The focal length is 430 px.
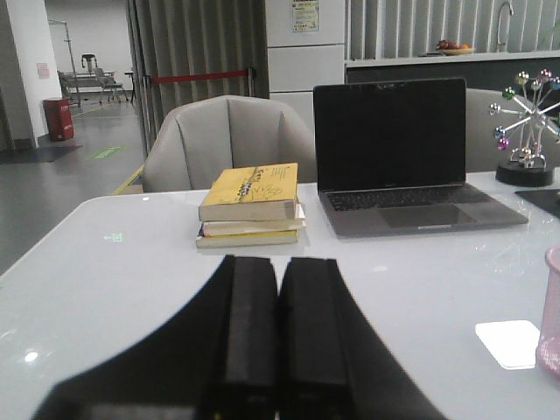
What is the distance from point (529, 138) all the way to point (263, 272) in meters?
0.919

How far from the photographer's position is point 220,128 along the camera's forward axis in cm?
118.2

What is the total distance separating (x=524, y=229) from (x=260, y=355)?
2.254ft

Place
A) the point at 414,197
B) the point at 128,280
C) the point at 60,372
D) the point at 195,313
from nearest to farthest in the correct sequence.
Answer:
the point at 195,313
the point at 60,372
the point at 128,280
the point at 414,197

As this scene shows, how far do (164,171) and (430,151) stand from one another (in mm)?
626

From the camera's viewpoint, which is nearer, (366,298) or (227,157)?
(366,298)

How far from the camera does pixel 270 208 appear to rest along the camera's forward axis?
0.631m

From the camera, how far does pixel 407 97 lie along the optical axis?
82.7 centimetres

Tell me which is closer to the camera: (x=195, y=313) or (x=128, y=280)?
(x=195, y=313)

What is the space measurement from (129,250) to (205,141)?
55.9 centimetres

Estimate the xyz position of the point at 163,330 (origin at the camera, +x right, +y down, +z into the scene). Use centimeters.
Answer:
(-2.2, 2.6, 8.1)

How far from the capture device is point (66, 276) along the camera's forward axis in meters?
0.581

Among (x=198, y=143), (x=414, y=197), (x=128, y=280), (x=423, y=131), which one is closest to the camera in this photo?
(x=128, y=280)

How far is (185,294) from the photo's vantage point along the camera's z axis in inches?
20.56

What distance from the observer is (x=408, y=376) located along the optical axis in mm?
73

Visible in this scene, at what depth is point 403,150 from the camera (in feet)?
2.761

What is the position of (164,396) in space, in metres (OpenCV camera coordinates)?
(-0.017, 0.029, 0.062)

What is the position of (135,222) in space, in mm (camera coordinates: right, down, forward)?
(-254, 56, 751)

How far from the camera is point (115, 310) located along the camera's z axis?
49.7 centimetres

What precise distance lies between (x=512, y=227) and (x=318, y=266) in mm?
657

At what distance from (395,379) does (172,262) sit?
0.564 m

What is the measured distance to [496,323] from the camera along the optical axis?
1.450ft

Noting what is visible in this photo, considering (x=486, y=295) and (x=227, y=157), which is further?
(x=227, y=157)
